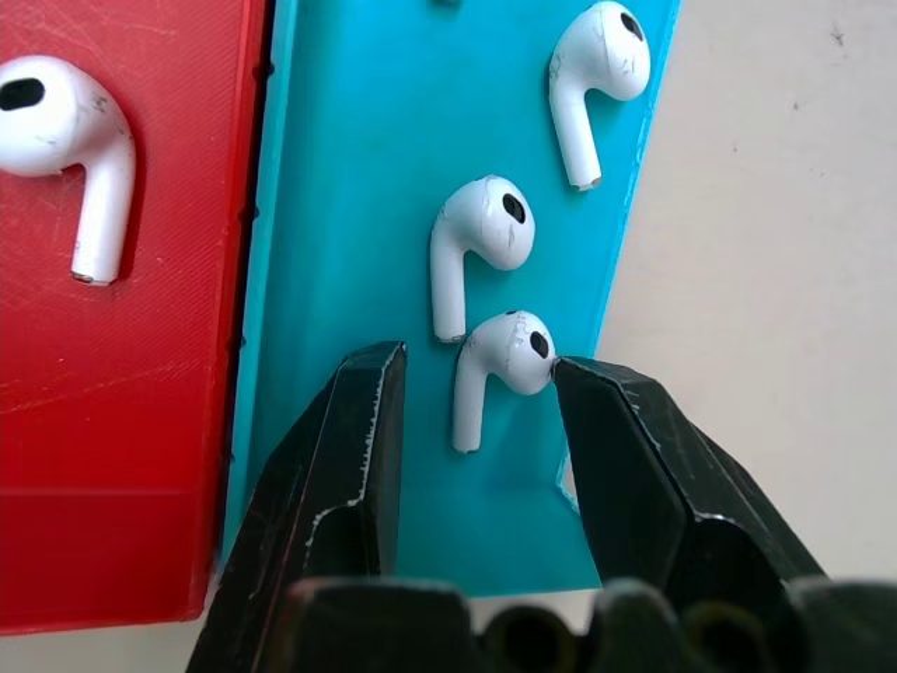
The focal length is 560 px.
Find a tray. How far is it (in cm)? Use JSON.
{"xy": [352, 211], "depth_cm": 9.8}
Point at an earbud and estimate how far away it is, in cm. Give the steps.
Pixel: (498, 368)
Edges: (453, 410), (544, 325)
Size in the image = √((544 − 453)² + (410 − 325)²) = 125 px
Real size ≈ 2.5 cm
Depth = focal length × real size ÷ size in the image = 560 × 2.5 ÷ 125 = 11.2 cm
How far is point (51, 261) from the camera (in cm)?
8.3
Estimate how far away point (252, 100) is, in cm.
8.3
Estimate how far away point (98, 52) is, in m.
0.079
